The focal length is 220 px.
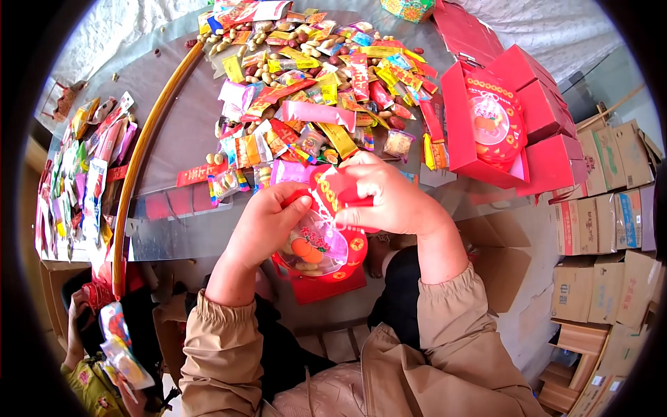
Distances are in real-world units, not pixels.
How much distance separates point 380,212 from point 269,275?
2.140 ft

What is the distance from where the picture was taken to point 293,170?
0.317m

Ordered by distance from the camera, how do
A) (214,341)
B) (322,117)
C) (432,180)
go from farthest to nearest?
(432,180) > (322,117) > (214,341)

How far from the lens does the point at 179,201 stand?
0.497m

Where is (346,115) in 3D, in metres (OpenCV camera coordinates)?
(0.002, -0.154, 0.317)

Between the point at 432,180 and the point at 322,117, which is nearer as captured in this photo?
the point at 322,117

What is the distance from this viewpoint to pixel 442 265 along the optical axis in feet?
0.828

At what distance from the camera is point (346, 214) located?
25.2 centimetres

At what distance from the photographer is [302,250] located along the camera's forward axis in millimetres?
295

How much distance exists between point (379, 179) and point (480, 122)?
1.075 feet

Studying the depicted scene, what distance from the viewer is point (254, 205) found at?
0.241 metres

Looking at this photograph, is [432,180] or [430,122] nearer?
[430,122]

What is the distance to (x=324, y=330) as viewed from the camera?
0.784 metres

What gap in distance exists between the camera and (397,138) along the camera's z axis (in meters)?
0.356

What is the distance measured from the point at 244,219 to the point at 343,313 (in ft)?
2.298

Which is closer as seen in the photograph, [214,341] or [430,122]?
[214,341]

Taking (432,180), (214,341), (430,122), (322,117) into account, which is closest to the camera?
(214,341)

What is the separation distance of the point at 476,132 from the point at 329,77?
326 mm

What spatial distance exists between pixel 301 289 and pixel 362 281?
15.9 centimetres

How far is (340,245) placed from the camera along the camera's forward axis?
0.973 feet

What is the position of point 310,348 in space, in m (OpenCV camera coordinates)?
(-0.148, 0.569, 0.759)

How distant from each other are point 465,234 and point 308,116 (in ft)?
3.011

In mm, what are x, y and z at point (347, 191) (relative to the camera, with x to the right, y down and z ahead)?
(2, -24, 251)
